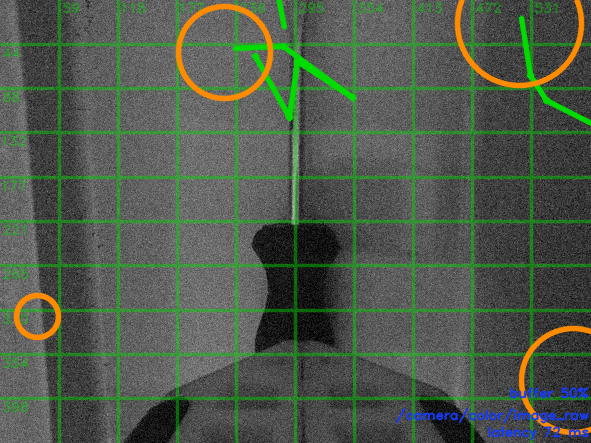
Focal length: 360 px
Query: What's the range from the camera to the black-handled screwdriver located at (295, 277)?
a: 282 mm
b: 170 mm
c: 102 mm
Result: c
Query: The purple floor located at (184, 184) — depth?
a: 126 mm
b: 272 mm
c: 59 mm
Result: a
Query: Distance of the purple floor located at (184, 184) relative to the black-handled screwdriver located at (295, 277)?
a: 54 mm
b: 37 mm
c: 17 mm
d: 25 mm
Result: a
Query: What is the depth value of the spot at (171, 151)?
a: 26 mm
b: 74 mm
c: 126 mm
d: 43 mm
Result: c
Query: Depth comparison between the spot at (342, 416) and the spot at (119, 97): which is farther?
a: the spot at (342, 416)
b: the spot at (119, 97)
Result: b
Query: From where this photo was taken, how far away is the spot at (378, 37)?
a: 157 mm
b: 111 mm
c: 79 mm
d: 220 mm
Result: b
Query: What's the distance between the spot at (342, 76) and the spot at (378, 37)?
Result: 16 mm.
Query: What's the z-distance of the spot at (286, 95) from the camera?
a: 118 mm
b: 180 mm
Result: a
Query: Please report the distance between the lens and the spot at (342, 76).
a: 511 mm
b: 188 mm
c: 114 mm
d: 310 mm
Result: c
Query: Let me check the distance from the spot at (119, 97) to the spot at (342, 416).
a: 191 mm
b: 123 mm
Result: b
